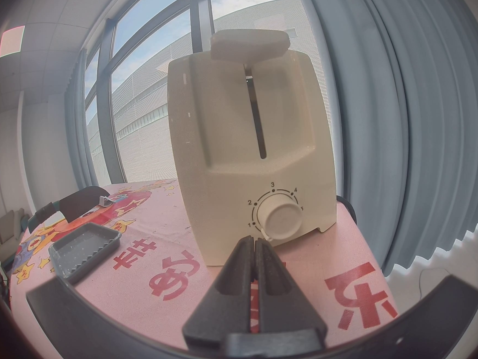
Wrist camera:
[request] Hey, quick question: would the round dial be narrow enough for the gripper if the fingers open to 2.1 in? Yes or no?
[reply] Yes.
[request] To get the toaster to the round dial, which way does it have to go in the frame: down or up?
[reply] Down.
